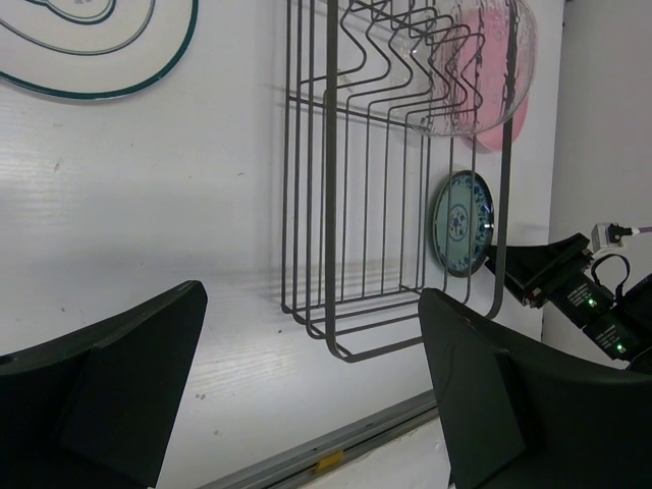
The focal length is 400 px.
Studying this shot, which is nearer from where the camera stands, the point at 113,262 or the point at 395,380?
the point at 113,262

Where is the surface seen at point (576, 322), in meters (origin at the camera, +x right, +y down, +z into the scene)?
(0.319, 0.095, 0.506)

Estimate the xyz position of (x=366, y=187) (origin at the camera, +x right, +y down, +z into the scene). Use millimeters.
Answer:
(44, -67, 444)

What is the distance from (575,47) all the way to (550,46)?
0.13 metres

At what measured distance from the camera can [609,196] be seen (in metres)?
0.77

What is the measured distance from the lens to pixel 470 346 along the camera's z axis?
0.321 ft

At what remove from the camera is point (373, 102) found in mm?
439

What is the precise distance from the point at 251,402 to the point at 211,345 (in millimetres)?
74

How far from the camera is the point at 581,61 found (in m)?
0.80

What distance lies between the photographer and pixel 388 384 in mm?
504

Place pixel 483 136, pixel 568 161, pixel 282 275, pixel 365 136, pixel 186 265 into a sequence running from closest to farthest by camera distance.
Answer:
pixel 186 265, pixel 282 275, pixel 365 136, pixel 483 136, pixel 568 161

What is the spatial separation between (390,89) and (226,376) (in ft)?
1.08

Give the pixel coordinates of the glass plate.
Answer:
[479, 61]

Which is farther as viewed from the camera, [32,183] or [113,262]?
[113,262]

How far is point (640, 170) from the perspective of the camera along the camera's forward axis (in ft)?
2.40

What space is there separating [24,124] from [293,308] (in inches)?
9.93

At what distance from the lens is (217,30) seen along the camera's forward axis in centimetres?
32.3

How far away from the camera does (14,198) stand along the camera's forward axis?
0.819 ft
